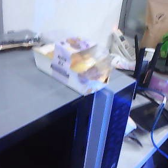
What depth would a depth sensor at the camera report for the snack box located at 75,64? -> 44.1 centimetres
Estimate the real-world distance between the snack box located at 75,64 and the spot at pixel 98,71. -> 3.9 centimetres
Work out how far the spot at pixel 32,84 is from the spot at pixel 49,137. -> 14.9 centimetres
